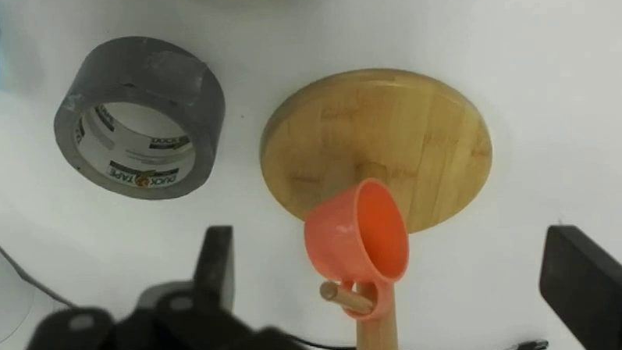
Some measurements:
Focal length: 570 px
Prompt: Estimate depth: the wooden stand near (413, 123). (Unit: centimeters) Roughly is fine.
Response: roughly 37 cm

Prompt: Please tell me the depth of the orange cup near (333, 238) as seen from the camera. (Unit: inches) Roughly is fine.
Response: roughly 12 in

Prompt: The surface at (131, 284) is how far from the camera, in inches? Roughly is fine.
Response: roughly 22 in

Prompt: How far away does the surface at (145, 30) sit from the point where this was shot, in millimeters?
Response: roughly 348 mm

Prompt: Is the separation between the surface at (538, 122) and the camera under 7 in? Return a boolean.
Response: false

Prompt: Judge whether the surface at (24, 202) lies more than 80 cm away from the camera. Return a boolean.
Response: false

